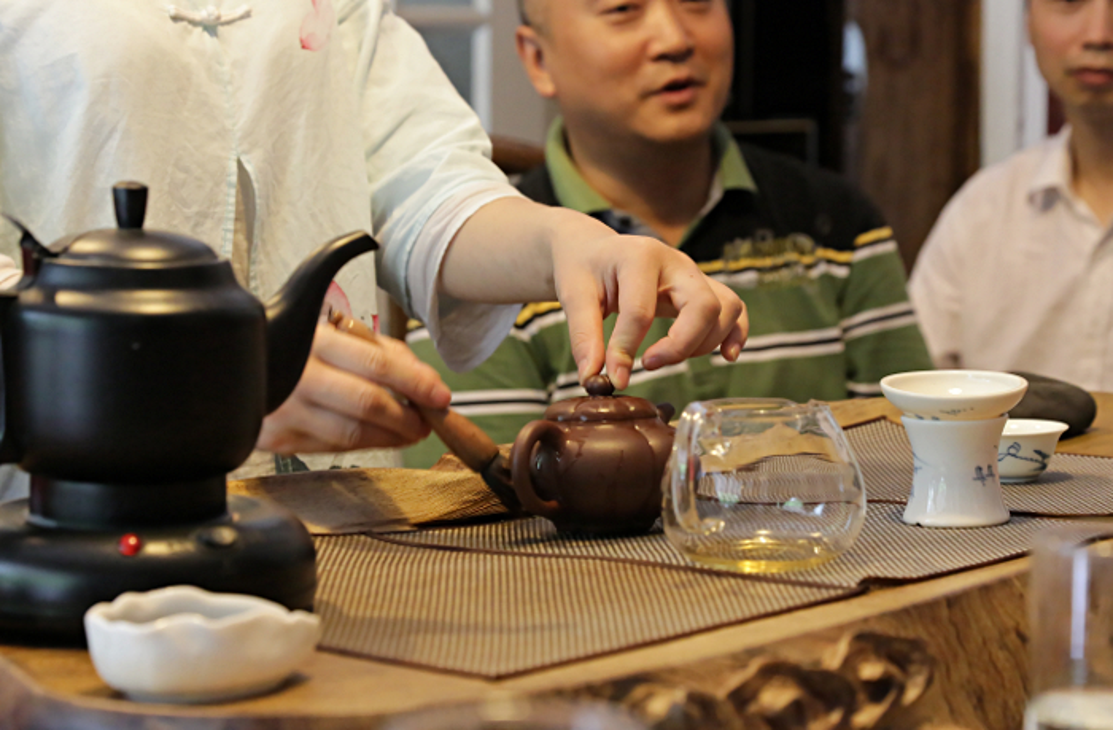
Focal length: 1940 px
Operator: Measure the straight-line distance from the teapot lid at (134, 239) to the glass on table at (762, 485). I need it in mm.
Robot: 362 mm
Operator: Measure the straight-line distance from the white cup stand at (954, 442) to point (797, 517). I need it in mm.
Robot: 135 mm
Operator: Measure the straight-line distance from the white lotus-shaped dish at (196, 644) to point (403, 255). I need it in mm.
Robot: 678 mm
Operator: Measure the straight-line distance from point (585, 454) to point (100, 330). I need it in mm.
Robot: 325 mm
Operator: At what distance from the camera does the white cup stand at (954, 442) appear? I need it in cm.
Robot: 114.5 cm
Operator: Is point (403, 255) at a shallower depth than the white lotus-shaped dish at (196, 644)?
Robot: no
